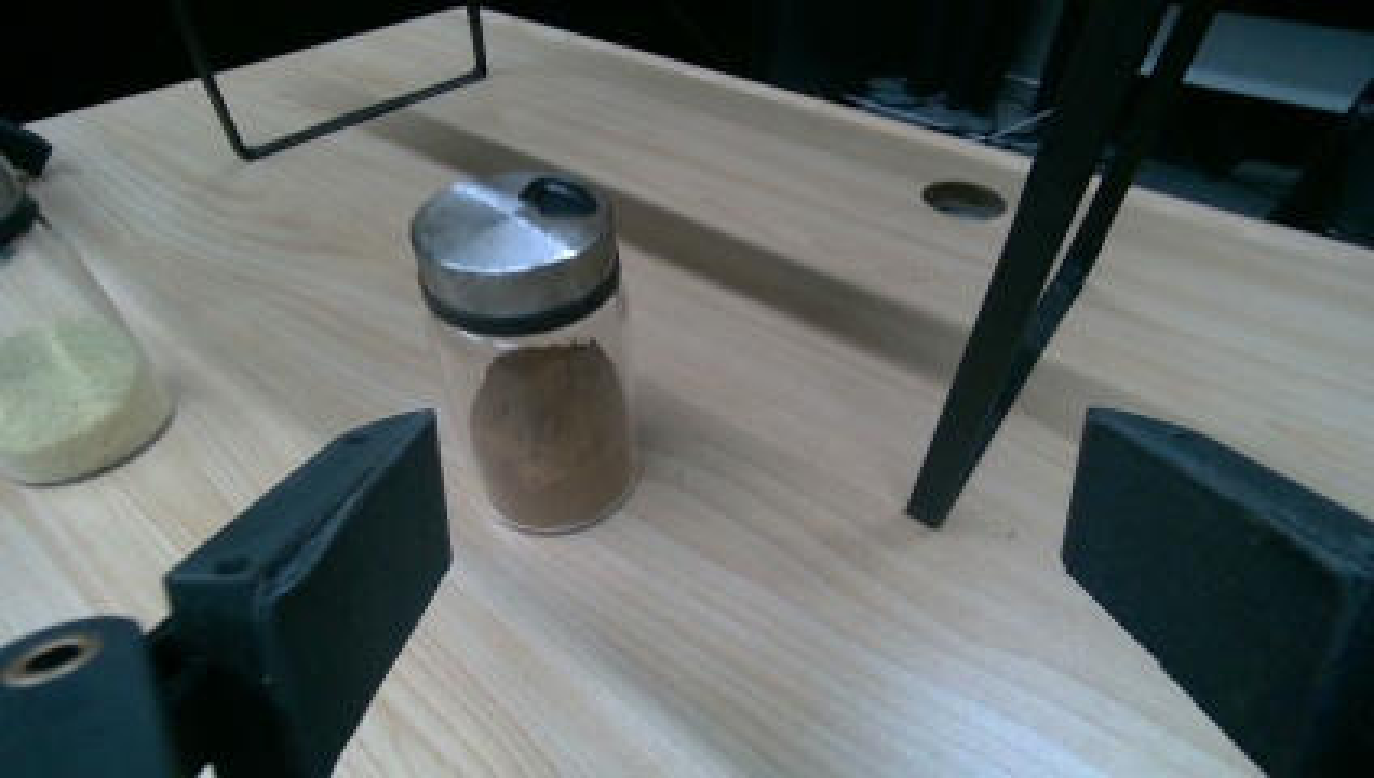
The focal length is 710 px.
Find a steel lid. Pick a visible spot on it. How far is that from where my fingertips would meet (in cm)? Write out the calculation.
Where the fingertips would meet: at (741, 431), depth ≈ 11.2 cm
Steel lid: at (513, 264), depth ≈ 16.6 cm
Ahead = object depth - fingertip depth = 16.6 - 11.2 = 5.4 cm
Right of the fingertips ≈ -4.9 cm
Down from the fingertips ≈ -3.6 cm
Straight-line distance = √(ahead² + right² + down²) = √(5.4² + (-4.9)² + (-3.6)²) = 8.1 cm
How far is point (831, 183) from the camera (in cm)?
42.3
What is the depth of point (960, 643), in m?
0.206
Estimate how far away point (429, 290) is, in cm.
17.9
